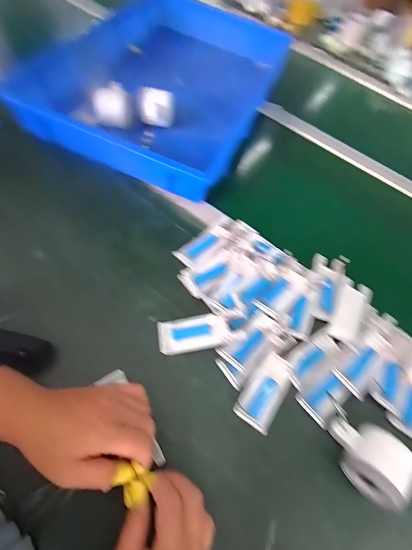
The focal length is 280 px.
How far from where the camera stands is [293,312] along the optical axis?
0.383m

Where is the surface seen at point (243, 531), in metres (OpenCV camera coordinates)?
(0.042, 0.287, 0.310)

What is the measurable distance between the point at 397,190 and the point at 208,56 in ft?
1.827

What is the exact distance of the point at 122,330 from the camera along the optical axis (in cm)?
40.9

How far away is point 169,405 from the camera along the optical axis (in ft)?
1.249

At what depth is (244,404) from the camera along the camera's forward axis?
331 mm

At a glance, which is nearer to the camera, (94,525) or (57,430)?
(57,430)

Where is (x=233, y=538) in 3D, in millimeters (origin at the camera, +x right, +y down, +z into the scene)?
(30, 293, 308)

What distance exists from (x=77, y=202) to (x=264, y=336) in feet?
1.173

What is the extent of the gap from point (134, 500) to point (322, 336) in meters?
0.289

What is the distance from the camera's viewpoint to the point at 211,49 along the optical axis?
635mm

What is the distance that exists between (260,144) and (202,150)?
0.126 m

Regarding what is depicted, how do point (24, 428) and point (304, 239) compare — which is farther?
point (304, 239)

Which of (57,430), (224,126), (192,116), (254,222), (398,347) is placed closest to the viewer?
(57,430)

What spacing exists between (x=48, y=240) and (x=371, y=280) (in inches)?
31.93

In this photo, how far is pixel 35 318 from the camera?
35.1 centimetres

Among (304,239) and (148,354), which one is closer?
(148,354)

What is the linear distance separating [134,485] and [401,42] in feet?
3.962

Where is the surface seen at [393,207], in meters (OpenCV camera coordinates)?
(0.482, -0.173, 0.713)

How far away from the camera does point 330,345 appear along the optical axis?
37.9 cm

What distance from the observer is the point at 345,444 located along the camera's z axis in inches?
12.20

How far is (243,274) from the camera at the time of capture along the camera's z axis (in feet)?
1.249

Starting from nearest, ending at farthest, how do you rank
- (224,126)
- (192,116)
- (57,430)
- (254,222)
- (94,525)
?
(57,430) → (94,525) → (192,116) → (224,126) → (254,222)
